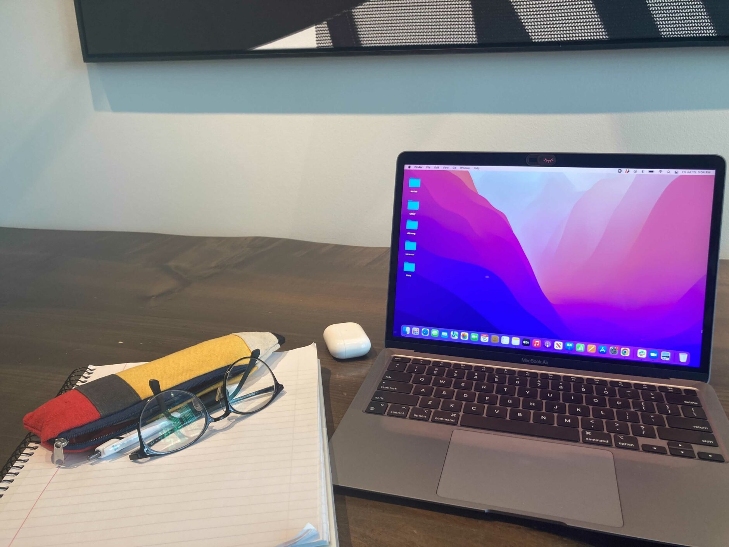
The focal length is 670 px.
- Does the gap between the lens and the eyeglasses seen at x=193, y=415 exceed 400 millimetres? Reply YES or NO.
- YES
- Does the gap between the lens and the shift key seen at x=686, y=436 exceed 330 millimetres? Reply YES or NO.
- YES
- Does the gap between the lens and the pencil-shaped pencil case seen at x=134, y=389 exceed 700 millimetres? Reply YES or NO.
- NO
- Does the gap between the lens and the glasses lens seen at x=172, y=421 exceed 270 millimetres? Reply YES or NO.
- YES
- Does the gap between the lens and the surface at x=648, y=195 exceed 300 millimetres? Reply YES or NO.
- YES
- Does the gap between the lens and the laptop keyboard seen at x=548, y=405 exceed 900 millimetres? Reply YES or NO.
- NO
